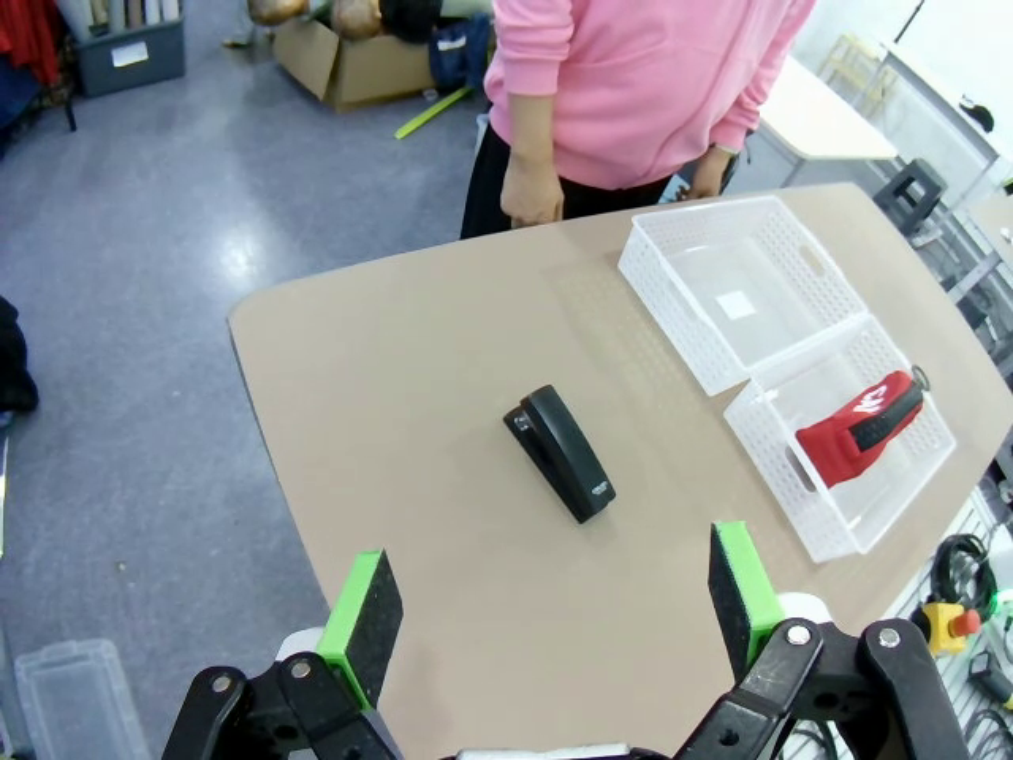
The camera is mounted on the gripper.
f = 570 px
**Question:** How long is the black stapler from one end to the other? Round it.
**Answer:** 11 cm

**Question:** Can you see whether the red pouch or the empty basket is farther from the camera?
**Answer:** The empty basket

